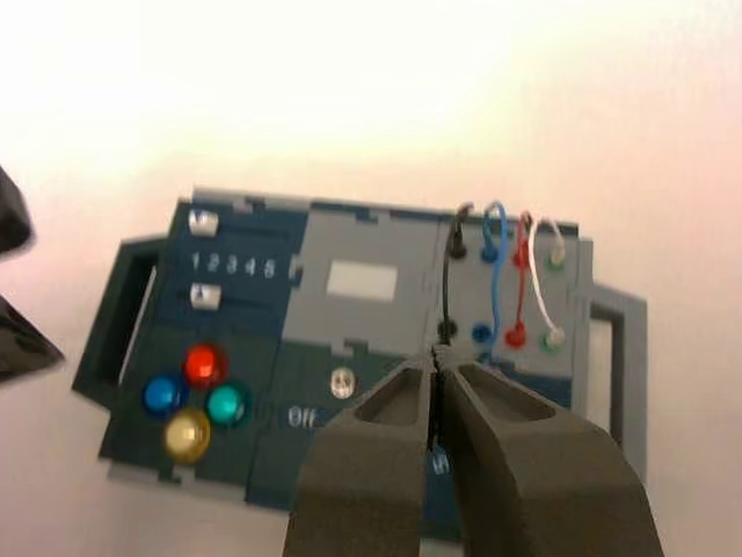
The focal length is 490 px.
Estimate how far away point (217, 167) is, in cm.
50.5
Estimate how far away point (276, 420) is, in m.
0.33
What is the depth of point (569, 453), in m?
0.08
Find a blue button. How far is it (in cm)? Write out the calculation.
Pixel: (164, 395)
Edges: (143, 395), (187, 395)
Span in pixels = 187 − 143 = 44 px
Actual span ≈ 2.9 cm
Distance = focal length × actual span / span in pixels = 490 × 2.9 / 44 = 32.3 cm
